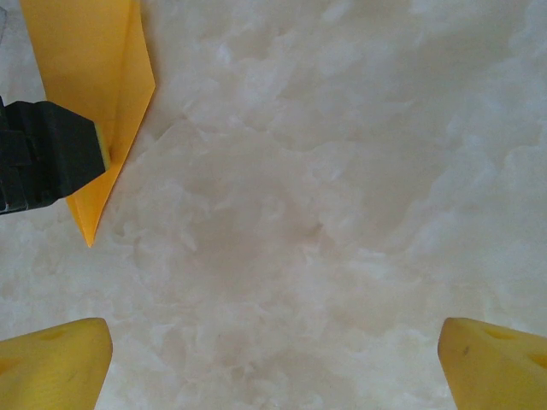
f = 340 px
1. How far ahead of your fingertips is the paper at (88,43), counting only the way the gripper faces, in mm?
219 mm.
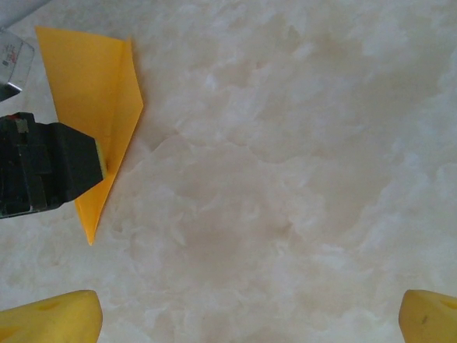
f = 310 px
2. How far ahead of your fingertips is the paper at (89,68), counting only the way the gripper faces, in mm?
236 mm.
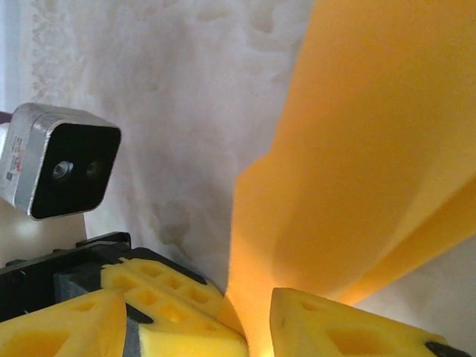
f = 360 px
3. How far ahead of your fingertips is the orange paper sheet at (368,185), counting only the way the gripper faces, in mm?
18 mm.
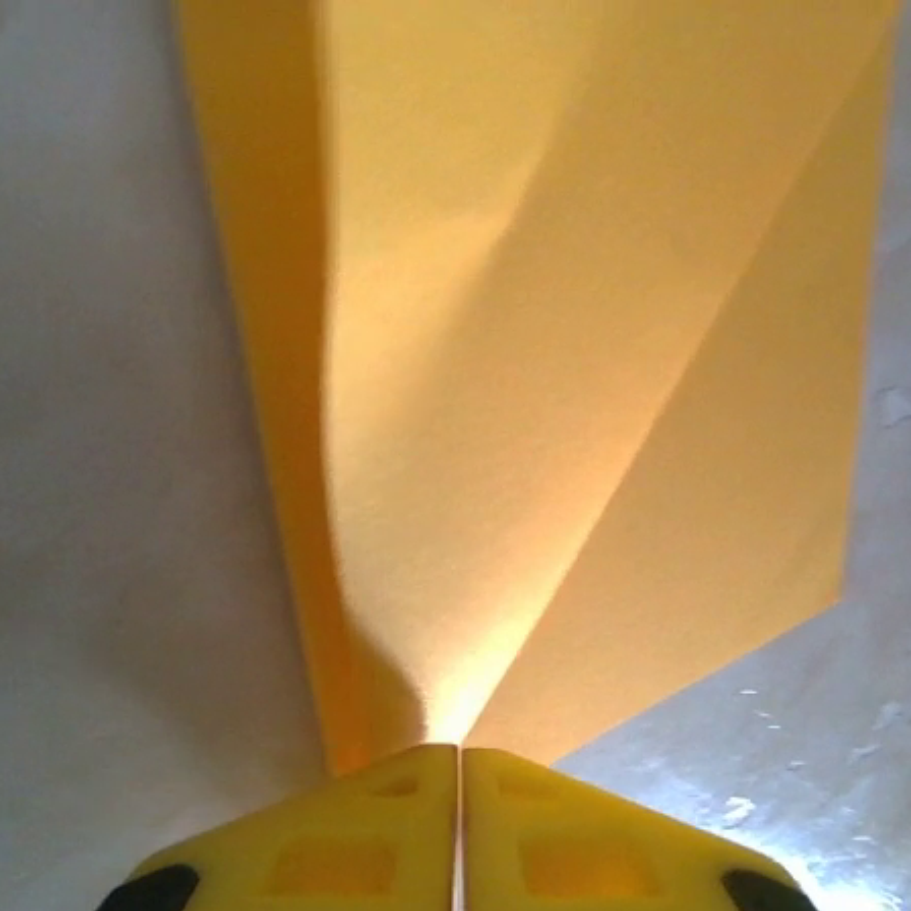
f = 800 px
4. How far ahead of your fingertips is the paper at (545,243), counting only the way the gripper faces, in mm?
19 mm.
